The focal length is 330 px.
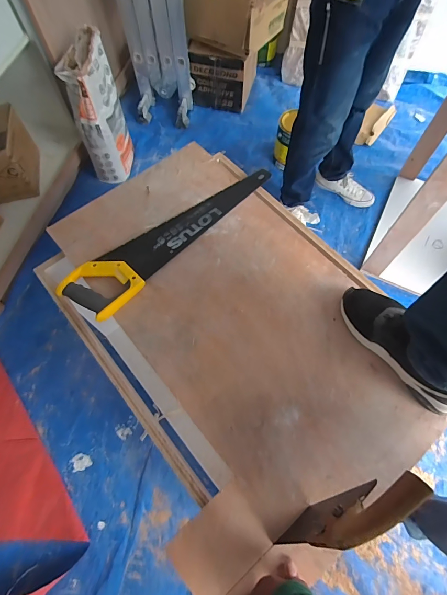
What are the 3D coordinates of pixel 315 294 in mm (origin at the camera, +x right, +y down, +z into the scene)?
(200, -7, 710)

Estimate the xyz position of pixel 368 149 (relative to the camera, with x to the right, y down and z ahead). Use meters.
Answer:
(0.719, -0.735, 1.614)

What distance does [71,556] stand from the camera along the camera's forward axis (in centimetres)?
94.2

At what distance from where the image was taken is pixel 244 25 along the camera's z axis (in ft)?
4.438

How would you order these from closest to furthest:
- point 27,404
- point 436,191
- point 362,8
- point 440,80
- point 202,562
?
point 202,562 → point 362,8 → point 436,191 → point 27,404 → point 440,80

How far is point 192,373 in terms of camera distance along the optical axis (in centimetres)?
64.4

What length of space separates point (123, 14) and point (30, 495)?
1.869 metres

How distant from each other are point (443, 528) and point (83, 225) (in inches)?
42.56

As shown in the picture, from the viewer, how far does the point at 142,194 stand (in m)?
0.827

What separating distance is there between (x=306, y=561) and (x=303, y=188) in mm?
1098

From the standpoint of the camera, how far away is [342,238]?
1.411 metres

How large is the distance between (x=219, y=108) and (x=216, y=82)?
127 mm

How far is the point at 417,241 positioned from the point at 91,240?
1.308 meters

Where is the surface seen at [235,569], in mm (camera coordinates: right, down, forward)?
(19, 431, 517)

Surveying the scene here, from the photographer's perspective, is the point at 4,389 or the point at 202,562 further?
the point at 4,389

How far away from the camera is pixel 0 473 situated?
3.409ft

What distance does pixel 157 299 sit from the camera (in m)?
0.703

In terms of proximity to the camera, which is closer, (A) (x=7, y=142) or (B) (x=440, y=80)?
(A) (x=7, y=142)

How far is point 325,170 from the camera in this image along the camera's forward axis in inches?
55.97

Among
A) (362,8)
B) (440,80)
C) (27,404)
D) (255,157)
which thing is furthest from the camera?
(440,80)

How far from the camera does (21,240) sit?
1.389 metres

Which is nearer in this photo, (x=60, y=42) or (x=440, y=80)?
(x=60, y=42)

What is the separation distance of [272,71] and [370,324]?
71.82 inches
